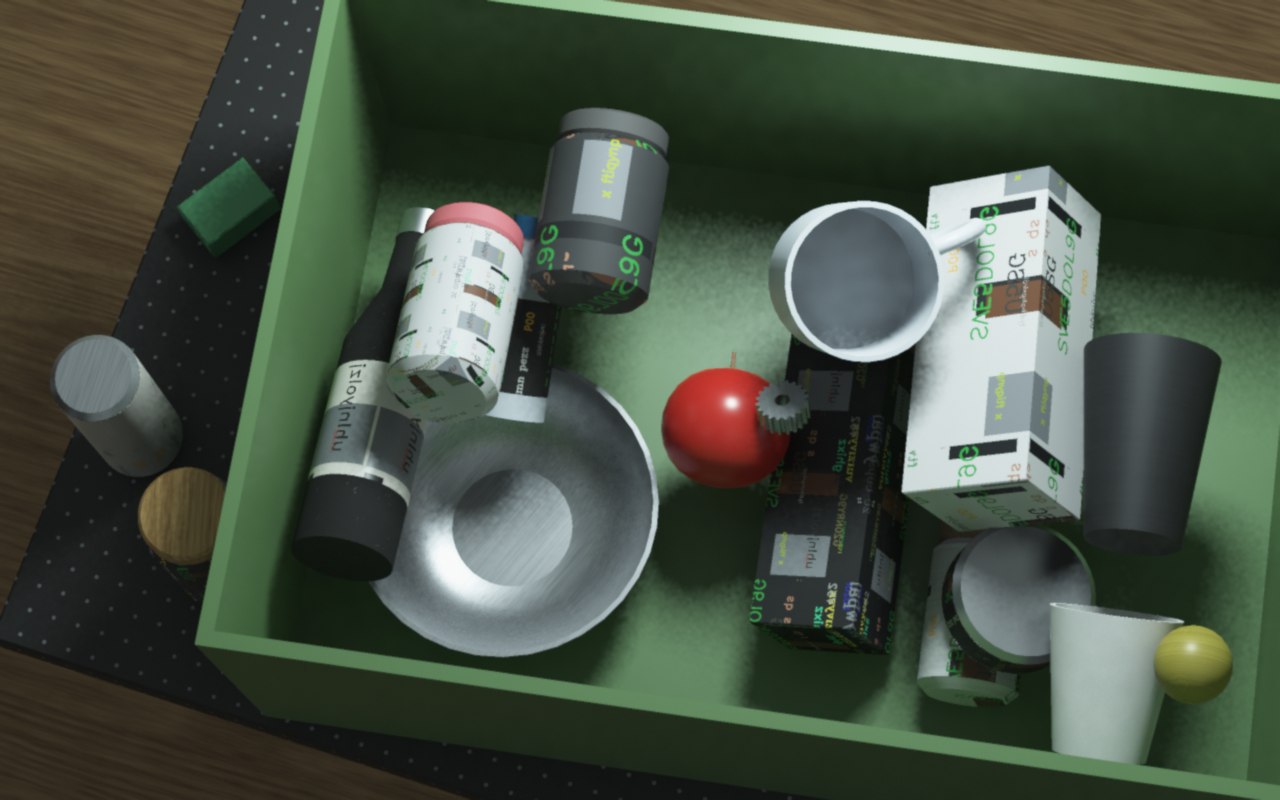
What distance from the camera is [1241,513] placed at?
5.581ft

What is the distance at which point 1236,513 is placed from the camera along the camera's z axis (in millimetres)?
1701

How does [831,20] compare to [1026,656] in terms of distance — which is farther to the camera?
[831,20]

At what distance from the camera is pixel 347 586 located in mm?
1712

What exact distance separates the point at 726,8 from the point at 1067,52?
1.010 feet

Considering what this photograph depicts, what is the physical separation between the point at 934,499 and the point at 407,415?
1.016ft

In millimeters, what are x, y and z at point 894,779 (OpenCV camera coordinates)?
(143, 213, 1556)

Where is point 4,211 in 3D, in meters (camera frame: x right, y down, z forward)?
(-0.568, -0.168, 2.477)

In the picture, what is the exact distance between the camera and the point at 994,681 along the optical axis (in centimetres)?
162.0

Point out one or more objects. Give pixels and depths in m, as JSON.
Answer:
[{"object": "gear", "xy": [783, 407], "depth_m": 1.594}, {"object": "ball", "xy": [1193, 664], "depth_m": 1.499}]

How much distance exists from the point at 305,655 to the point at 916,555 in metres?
0.416

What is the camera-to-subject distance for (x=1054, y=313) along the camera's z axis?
158.5 cm

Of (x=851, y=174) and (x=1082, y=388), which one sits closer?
(x=1082, y=388)

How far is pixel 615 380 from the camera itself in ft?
5.716

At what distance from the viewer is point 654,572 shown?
67.17 inches

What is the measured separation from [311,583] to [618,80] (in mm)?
363

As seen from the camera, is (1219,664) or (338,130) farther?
(338,130)

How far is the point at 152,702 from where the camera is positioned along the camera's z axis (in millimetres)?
2344
